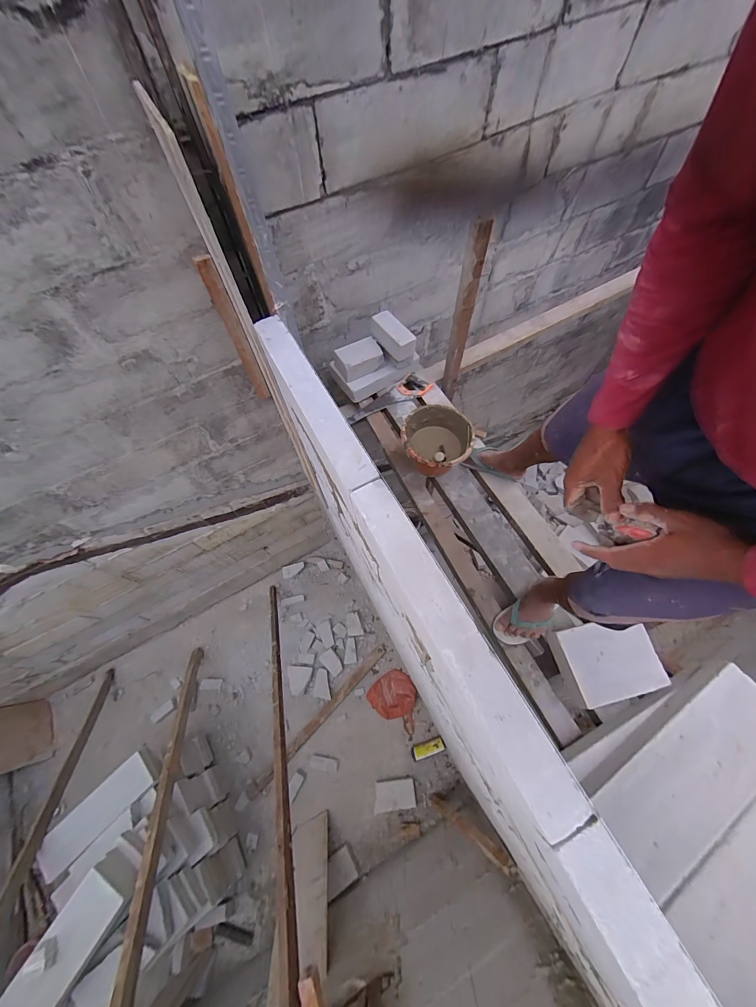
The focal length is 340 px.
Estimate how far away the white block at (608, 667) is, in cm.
99.3
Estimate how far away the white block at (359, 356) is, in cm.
138.3
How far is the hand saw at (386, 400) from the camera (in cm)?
144.0
